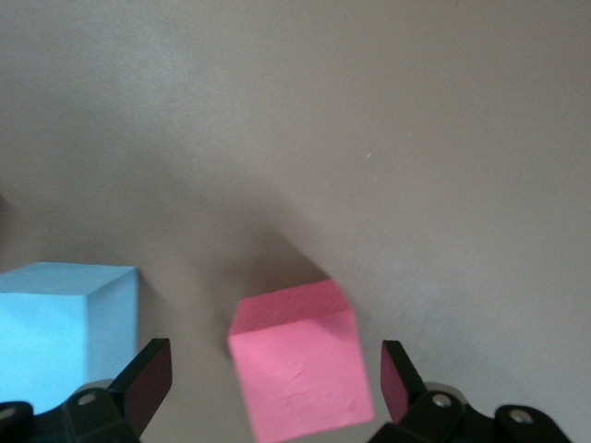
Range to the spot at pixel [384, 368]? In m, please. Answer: 0.146 meters
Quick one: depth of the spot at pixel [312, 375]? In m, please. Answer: 0.171 meters
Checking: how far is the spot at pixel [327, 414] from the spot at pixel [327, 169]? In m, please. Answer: 0.135 meters
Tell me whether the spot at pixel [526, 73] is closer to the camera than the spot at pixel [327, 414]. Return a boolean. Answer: false
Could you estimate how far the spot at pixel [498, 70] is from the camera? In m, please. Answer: 0.219 meters
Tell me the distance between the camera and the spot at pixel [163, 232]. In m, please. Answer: 0.218 meters
